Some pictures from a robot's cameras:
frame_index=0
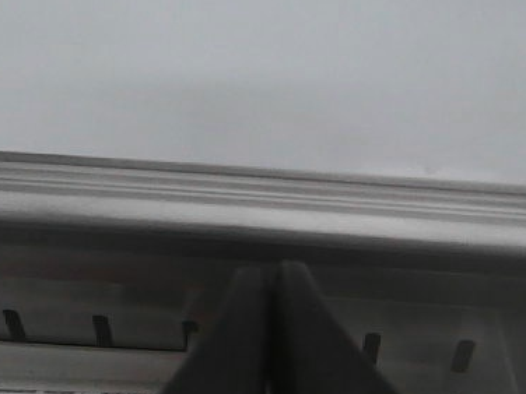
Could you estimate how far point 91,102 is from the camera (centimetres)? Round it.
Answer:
19 cm.
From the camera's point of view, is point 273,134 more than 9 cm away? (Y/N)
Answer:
Y.
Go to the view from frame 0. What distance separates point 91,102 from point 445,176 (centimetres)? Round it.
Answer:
10 cm.
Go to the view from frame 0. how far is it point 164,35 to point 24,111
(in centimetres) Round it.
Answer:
5 cm.
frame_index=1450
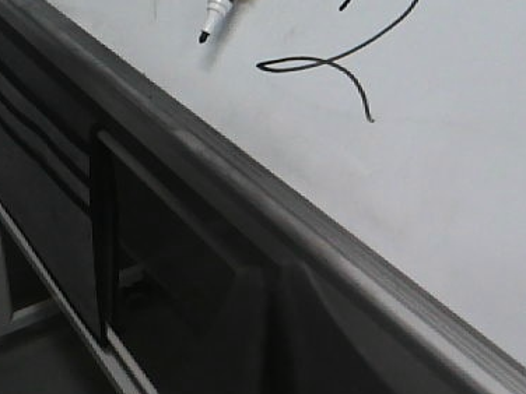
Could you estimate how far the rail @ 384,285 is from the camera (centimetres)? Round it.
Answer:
32 cm.
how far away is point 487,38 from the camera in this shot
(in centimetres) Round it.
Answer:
33 cm.
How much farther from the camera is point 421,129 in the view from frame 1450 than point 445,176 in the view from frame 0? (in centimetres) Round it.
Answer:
14 cm.
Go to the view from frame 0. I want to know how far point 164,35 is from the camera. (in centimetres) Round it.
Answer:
19 cm.
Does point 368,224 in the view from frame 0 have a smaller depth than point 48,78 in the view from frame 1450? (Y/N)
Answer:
Y.
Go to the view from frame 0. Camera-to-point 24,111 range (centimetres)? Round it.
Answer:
20 cm.
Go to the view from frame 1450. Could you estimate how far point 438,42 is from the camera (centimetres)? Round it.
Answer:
35 cm.
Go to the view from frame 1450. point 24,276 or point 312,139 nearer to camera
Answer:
Point 312,139.
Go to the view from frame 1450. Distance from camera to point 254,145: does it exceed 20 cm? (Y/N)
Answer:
Y.
